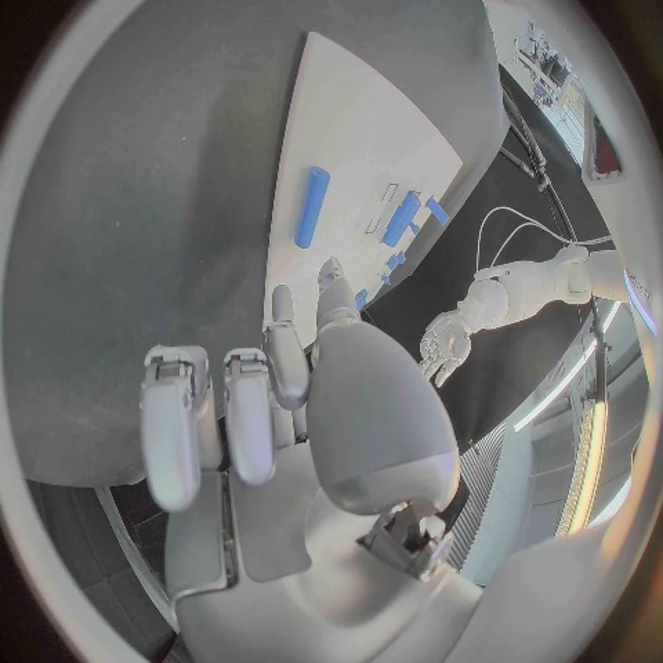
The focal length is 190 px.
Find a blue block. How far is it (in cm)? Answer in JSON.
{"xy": [318, 180], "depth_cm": 10.1}
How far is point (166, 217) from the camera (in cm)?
6.8
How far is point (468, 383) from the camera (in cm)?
87.7
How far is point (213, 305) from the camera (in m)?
0.139
